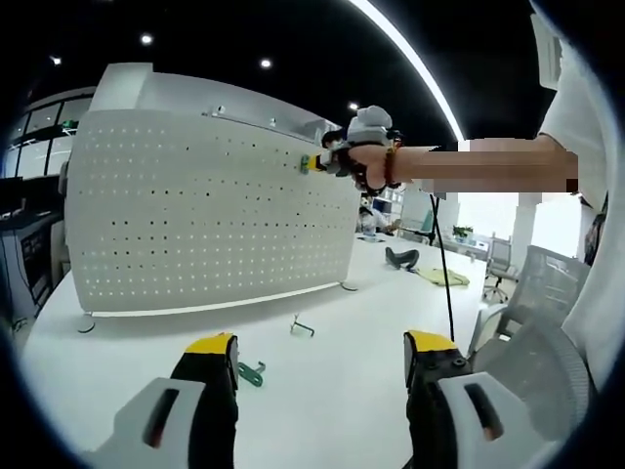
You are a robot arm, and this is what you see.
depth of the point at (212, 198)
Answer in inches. 13.1
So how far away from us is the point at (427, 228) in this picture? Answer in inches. 78.1
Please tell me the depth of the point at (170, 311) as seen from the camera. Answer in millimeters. 319
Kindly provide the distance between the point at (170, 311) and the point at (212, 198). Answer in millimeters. 241
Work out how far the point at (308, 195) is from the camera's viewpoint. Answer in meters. 0.474
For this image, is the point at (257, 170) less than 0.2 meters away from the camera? No.
